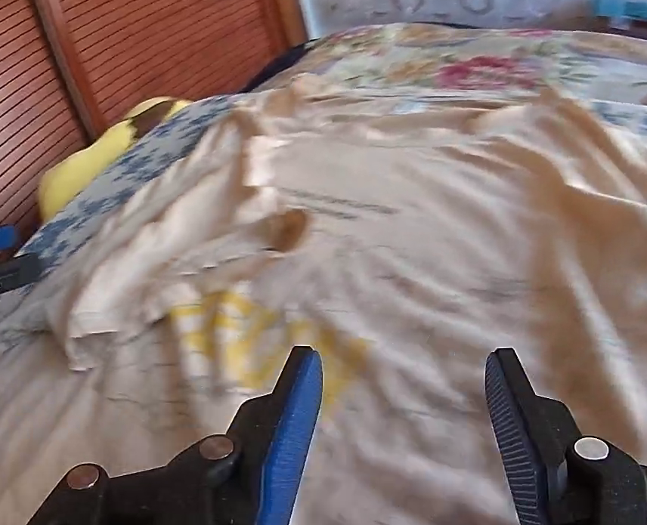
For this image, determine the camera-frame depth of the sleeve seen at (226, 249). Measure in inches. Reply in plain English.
About 10.2 inches from the camera.
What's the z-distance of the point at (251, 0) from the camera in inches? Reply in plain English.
Looks like 49.3 inches.
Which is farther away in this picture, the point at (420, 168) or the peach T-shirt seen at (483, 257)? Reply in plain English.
The point at (420, 168) is farther.
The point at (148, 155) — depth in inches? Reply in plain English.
The depth is 16.6 inches.
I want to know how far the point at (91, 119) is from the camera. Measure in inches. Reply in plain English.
36.2 inches or so.
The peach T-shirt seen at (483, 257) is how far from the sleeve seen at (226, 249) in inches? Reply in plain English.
It's about 5.4 inches.
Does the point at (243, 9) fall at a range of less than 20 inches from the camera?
no
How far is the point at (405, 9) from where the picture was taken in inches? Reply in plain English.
That's 77.9 inches.
